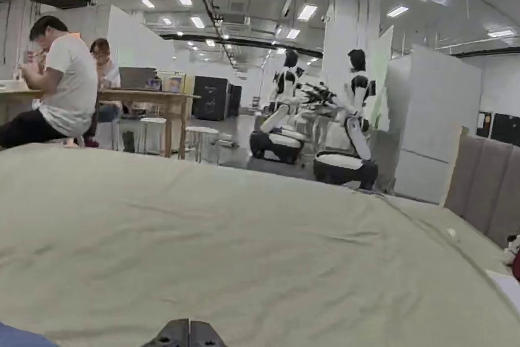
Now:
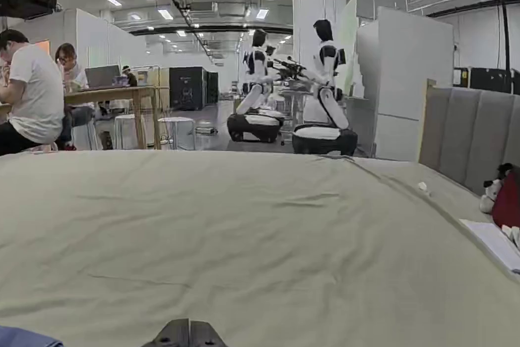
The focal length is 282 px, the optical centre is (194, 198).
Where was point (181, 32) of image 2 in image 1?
[210, 42]
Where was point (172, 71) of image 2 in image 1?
[197, 79]
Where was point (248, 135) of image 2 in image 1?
[269, 154]
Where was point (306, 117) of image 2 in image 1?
[329, 143]
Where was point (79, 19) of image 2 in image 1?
[112, 15]
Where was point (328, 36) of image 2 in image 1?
[361, 67]
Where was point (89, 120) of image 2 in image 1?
[113, 118]
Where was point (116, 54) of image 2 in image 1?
[142, 55]
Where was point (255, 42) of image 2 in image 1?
[287, 63]
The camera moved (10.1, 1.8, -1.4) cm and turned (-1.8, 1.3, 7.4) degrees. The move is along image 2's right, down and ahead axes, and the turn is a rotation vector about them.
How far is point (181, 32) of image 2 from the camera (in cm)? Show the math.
Match in image 1: (210, 42)
Lens distortion: too large to triangulate
Depth by eye ~ 729.0 cm
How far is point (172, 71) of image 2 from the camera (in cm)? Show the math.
Match in image 1: (197, 79)
Lens distortion: too large to triangulate
Depth by eye ~ 731.8 cm
